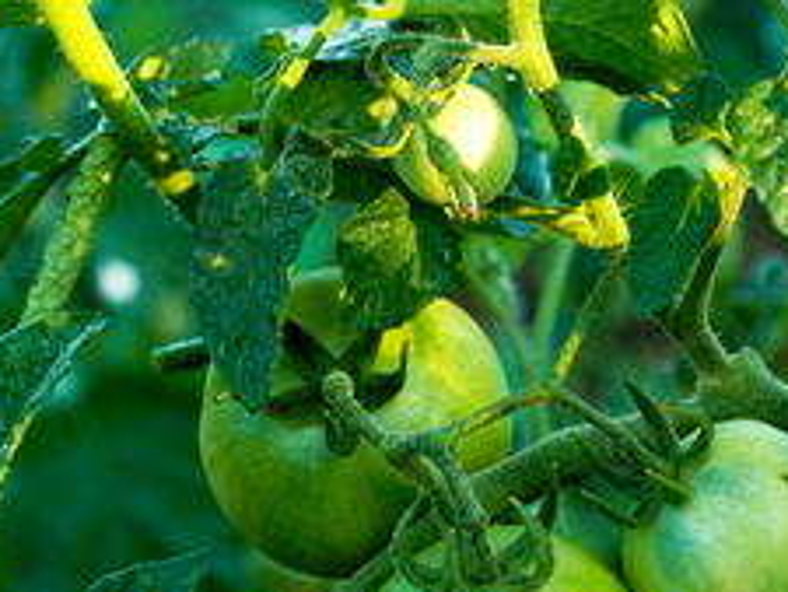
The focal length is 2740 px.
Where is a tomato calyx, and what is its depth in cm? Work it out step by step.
Position in the image: (474, 558)
Endpoints: (394, 558), (551, 558)
Apparent size = 551 - 394 = 157 px
Physical size ≈ 3.3 cm
Depth = focal length · physical size / apparent size = 2740 · 3.3 / 157 = 57.6 cm
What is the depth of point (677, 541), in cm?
58.2
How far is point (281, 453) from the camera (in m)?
0.62
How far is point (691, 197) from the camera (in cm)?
57.6
